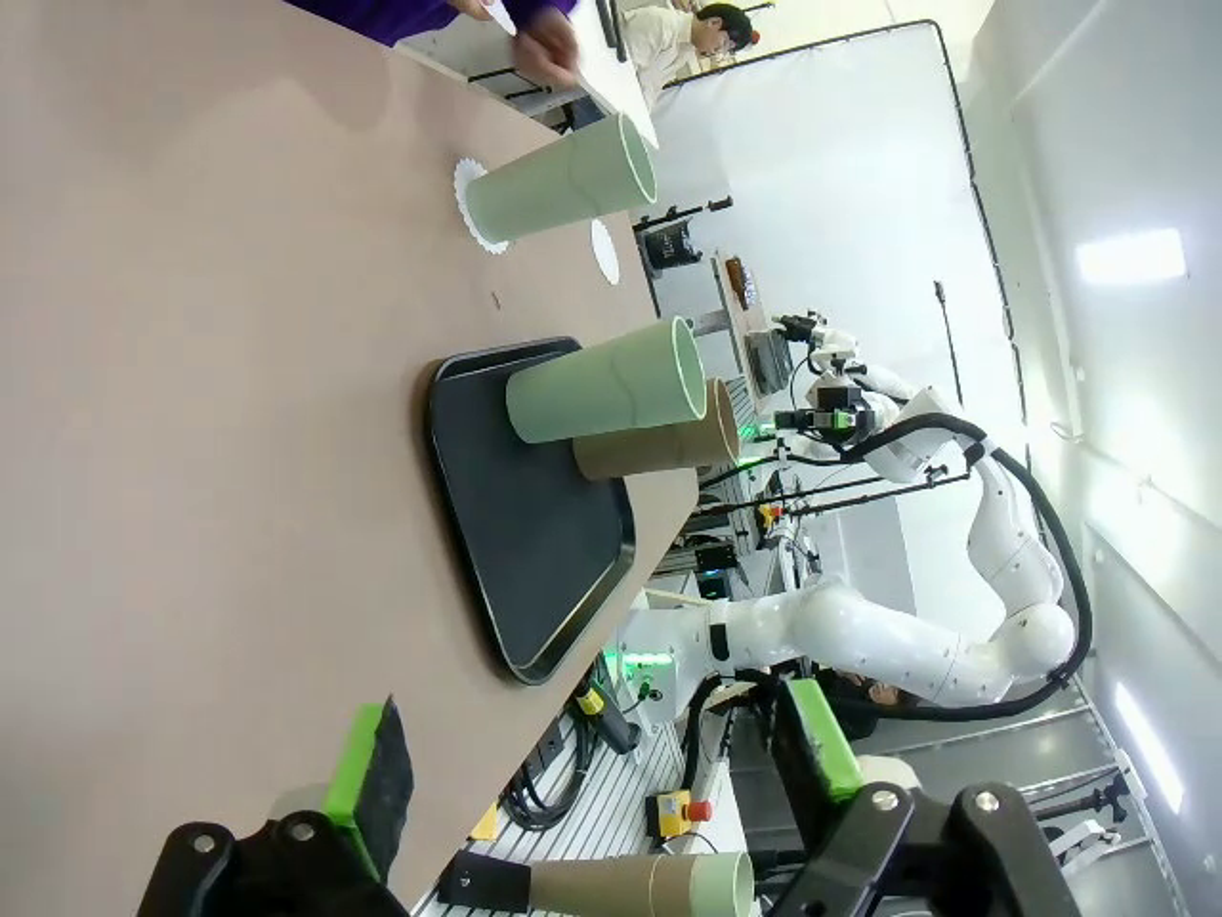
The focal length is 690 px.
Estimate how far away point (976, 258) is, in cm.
309.5
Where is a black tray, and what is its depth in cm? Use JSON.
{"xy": [545, 535], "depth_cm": 61.0}
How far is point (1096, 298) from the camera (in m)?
2.894
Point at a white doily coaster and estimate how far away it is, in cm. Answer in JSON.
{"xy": [468, 170], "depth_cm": 60.6}
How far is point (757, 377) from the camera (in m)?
2.359
